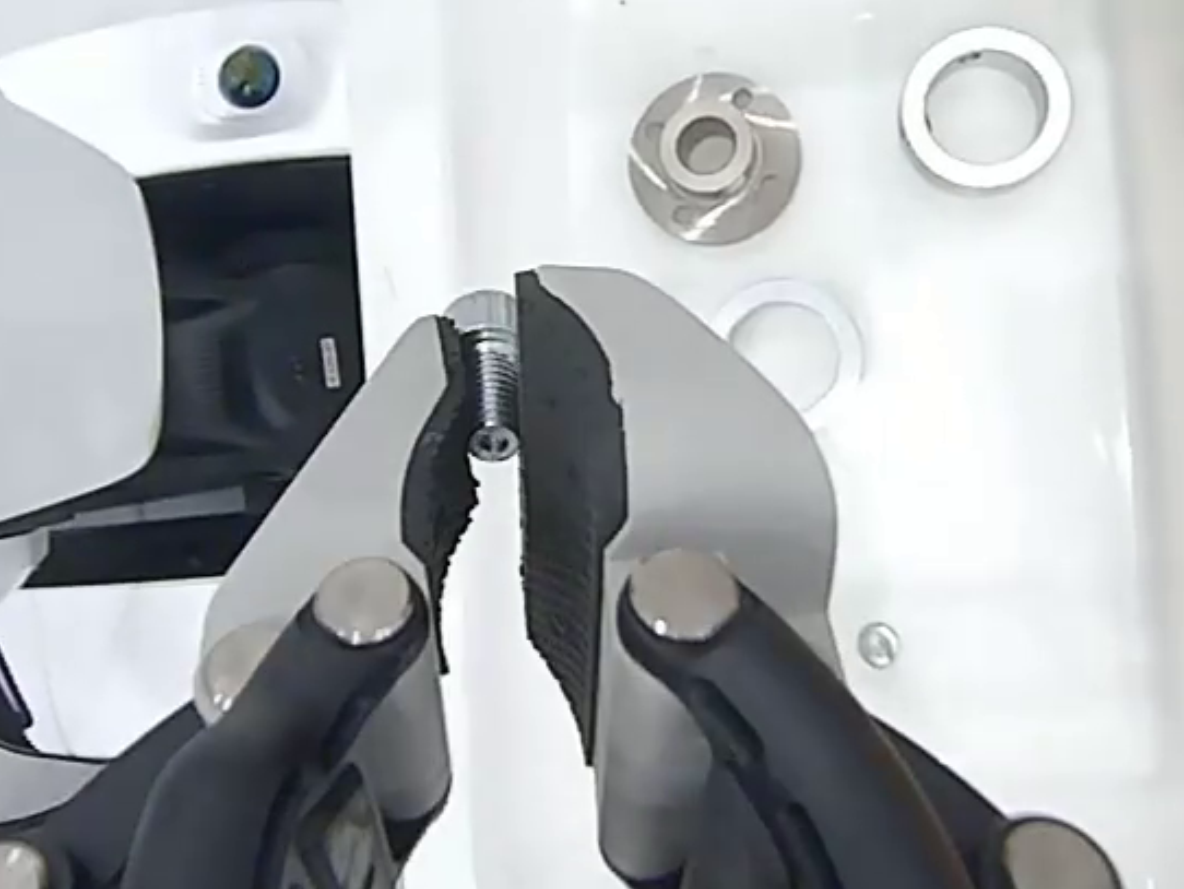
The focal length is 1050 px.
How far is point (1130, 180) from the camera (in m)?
0.310
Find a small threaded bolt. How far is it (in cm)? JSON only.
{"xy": [488, 374], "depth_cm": 12.6}
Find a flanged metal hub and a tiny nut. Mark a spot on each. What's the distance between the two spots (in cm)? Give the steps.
Flanged metal hub: at (721, 158), depth ~ 33.8 cm
Tiny nut: at (879, 641), depth ~ 32.7 cm
Difference across the image ~ 16.1 cm
Depth difference = 33.8 - 32.7 = 1.1 cm
Straight-line distance = sqrt(difference across the image**2 + depth difference**2) = sqrt(16.1**2 + 1.1**2) = 16.1 cm
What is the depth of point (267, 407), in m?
0.841
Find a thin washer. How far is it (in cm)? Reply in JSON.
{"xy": [796, 333], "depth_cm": 33.7}
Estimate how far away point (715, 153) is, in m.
0.339
